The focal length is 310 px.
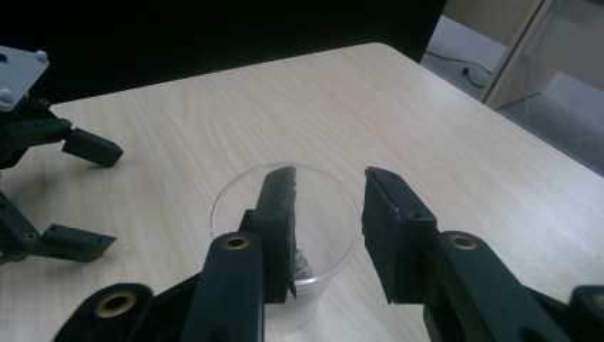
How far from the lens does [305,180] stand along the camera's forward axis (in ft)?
0.561

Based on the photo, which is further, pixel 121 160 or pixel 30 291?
pixel 121 160

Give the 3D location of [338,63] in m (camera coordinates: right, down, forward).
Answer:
(0.055, -0.159, 0.459)

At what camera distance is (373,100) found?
1.296 ft

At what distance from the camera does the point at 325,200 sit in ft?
0.545

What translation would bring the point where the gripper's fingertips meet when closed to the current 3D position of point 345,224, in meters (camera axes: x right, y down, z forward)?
(0.013, 0.020, 0.039)

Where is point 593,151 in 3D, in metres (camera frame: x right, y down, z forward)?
(1.315, -0.086, 1.387)

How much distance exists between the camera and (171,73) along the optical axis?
0.740 meters

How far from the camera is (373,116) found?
1.221ft

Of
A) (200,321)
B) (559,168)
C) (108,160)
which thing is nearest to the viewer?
(200,321)

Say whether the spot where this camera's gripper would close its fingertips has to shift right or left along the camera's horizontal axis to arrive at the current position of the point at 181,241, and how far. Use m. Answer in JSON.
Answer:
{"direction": "left", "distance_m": 0.101}

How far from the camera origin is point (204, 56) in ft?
2.494

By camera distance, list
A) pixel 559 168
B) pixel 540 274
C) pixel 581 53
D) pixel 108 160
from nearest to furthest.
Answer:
pixel 540 274 < pixel 108 160 < pixel 559 168 < pixel 581 53

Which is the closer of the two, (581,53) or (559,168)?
(559,168)

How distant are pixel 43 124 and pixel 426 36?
51.98 inches

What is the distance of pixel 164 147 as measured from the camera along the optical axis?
308mm

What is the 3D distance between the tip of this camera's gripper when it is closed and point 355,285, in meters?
0.138

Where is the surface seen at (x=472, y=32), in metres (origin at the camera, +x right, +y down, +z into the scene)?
(1.222, -0.993, 2.199)

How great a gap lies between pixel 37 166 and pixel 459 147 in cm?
42.0

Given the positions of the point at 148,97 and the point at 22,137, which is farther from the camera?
the point at 148,97

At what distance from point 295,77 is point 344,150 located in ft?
0.493

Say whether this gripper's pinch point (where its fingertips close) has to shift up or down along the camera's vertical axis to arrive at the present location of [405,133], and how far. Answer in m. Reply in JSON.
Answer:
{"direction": "up", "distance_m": 0.049}

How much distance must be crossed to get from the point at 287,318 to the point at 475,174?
0.244 m

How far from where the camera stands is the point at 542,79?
5.219ft

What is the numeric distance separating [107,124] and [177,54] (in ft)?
1.519

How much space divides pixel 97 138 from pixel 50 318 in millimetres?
140

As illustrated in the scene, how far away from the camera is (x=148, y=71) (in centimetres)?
71.0
